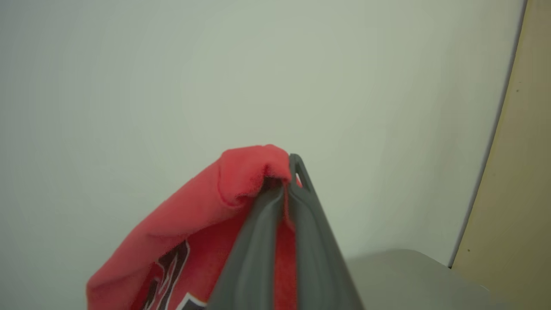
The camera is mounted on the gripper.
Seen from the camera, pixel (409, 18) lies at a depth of 54.8 cm.
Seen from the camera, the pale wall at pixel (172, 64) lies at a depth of 39.5 cm.
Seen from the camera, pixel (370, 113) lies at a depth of 59.2 cm.
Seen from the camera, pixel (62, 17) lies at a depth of 31.0 cm.
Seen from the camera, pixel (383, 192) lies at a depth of 68.7 cm.
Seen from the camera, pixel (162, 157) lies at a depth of 44.7 cm.
